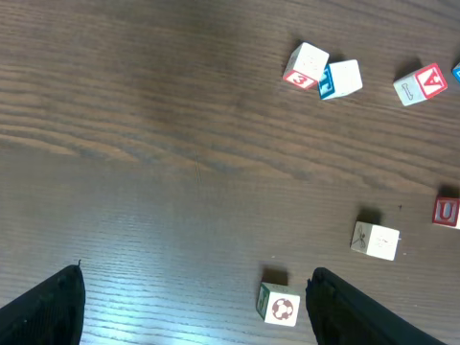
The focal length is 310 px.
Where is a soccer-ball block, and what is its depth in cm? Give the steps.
Position in the image: (278, 298)
Edge pixels: (258, 301), (298, 308)
Span in pixels = sqrt((298 - 258)^2 + (308 - 301)^2) = 41 px
True span ≈ 3.8 cm
Distance = focal length * true span / span in pixels = 310 * 3.8 / 41 = 28.7 cm
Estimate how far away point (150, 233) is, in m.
0.31
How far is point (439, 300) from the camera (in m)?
0.34
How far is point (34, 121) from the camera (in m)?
0.30
